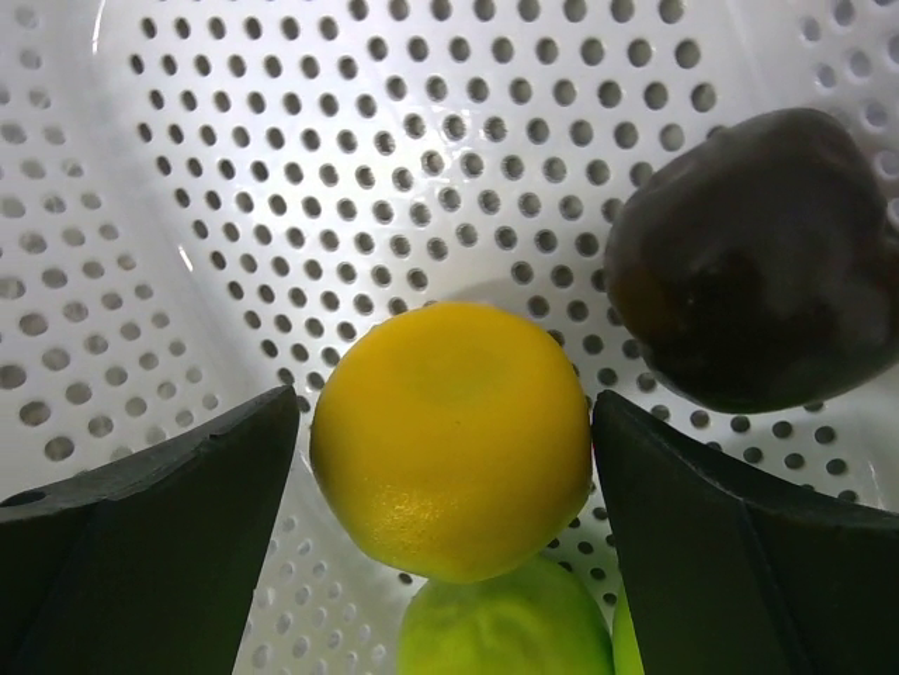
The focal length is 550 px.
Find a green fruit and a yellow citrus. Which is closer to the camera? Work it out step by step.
Green fruit: at (531, 619), depth ≈ 16.0 cm
Yellow citrus: at (451, 446), depth ≈ 12.1 cm
Compare the depths: 12.1 < 16.0
Answer: yellow citrus
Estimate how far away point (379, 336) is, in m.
0.14
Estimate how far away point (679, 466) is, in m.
0.09
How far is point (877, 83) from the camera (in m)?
0.12
